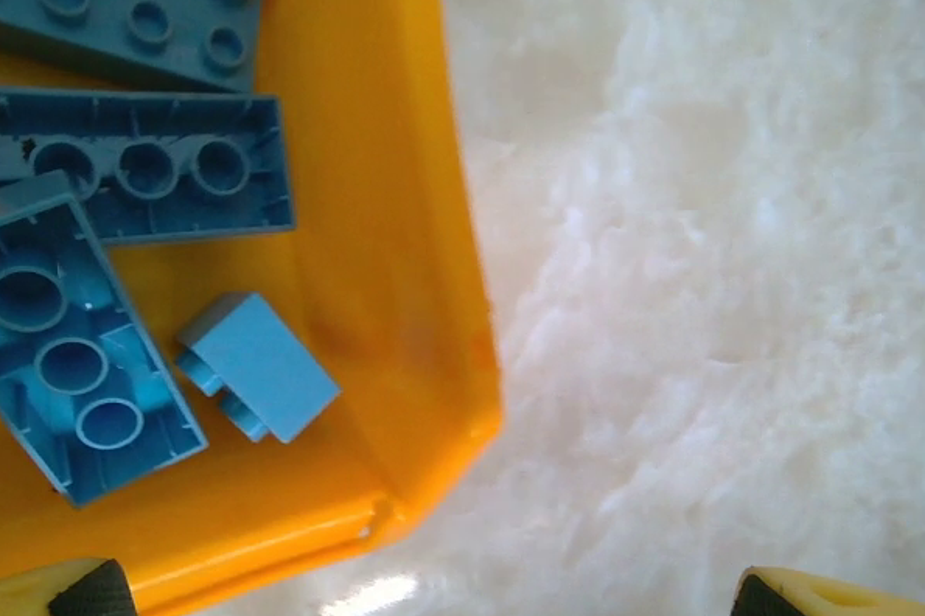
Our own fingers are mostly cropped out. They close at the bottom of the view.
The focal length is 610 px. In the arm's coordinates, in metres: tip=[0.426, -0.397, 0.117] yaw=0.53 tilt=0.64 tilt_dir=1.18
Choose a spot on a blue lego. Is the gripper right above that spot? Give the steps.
Blue lego: at (38, 322)
Where the gripper would land: (307, 501)
Error right in the picture ~ -0.052 m
Error up in the picture ~ 0.041 m
Picture right, in the arm's axes = (cos(yaw), sin(yaw)) = (cos(0.53), sin(0.53)) = (0.863, 0.506)
Picture up, in the arm's axes = (-sin(yaw), cos(yaw)) = (-0.506, 0.863)
Move = error right * picture right + error up * picture up = -0.052 * (0.863, 0.506) + 0.041 * (-0.506, 0.863) = (-0.066, 0.009) m
Goal = tip + move = (0.426, -0.397) + (-0.066, 0.009) = (0.360, -0.388) m
Length of the move = sqrt((-0.066)**2 + 0.009**2) = 0.067 m
Lined up (within 0.02 m)? 0.067 >= 0.02, so no
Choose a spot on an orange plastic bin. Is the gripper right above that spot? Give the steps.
Orange plastic bin: at (376, 279)
Where the gripper would land: (307, 501)
Error right in the picture ~ 0.012 m
Error up in the picture ~ 0.051 m
Picture right, in the arm's axes = (cos(yaw), sin(yaw)) = (cos(0.53), sin(0.53)) = (0.863, 0.506)
Picture up, in the arm's axes = (-sin(yaw), cos(yaw)) = (-0.506, 0.863)
Move = error right * picture right + error up * picture up = 0.012 * (0.863, 0.506) + 0.051 * (-0.506, 0.863) = (-0.015, 0.050) m
Goal = tip + move = (0.426, -0.397) + (-0.015, 0.050) = (0.411, -0.347) m
Length of the move = sqrt((-0.015)**2 + 0.050**2) = 0.052 m
Lined up (within 0.02 m)? 0.052 >= 0.02, so no
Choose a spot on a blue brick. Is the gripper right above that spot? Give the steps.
Blue brick: at (142, 39)
Where the gripper would land: (307, 501)
Error right in the picture ~ -0.031 m
Error up in the picture ~ 0.102 m
Picture right, in the arm's axes = (cos(yaw), sin(yaw)) = (cos(0.53), sin(0.53)) = (0.863, 0.506)
Picture up, in the arm's axes = (-sin(yaw), cos(yaw)) = (-0.506, 0.863)
Move = error right * picture right + error up * picture up = -0.031 * (0.863, 0.506) + 0.102 * (-0.506, 0.863) = (-0.078, 0.072) m
Goal = tip + move = (0.426, -0.397) + (-0.078, 0.072) = (0.348, -0.325) m
Length of the move = sqrt((-0.078)**2 + 0.072**2) = 0.106 m
Lined up (within 0.02 m)? 0.106 >= 0.02, so no
